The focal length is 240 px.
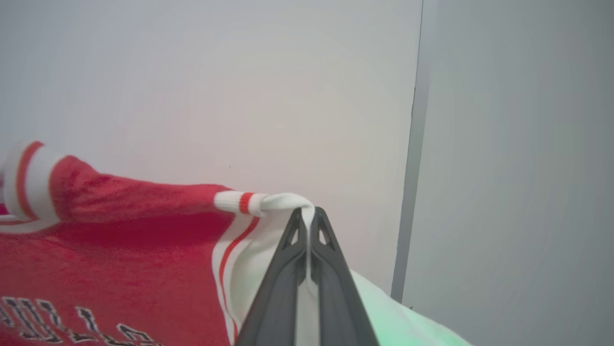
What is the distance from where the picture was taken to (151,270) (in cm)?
22.2

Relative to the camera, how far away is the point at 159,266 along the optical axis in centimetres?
22.0

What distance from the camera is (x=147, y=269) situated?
0.223 metres
